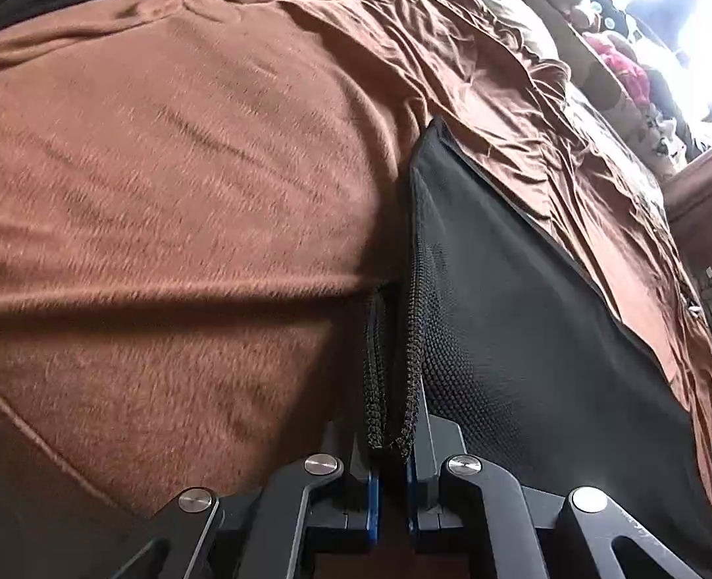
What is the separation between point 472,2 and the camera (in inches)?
29.09

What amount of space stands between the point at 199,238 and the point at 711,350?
1.045m

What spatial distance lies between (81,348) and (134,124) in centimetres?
11.9

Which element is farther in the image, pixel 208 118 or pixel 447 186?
pixel 447 186

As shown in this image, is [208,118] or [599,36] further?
[599,36]

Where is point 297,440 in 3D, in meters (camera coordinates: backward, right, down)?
(-0.150, -0.024, 0.059)

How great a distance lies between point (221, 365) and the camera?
0.475 feet

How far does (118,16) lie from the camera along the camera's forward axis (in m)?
0.191

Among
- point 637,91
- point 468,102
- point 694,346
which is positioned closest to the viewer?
point 468,102

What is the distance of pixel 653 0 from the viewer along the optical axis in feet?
4.208

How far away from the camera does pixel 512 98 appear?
0.606 m

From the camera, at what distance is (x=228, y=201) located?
186 millimetres

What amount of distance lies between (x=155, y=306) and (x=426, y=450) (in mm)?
106

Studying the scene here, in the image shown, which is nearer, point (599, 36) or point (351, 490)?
point (351, 490)

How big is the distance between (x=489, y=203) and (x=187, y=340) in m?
0.256

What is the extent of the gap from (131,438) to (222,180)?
12.8 cm

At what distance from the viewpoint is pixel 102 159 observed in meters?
0.151

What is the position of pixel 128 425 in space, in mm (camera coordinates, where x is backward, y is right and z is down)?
(-115, -76, 45)

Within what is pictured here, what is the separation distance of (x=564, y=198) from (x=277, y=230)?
50.5 cm

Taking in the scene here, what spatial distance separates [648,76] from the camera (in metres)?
1.323

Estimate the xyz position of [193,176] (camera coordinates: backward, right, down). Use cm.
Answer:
(-18.0, -8.0, -5.4)

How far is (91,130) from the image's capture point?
153 mm

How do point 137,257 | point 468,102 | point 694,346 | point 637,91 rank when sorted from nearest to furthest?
point 137,257 < point 468,102 < point 694,346 < point 637,91
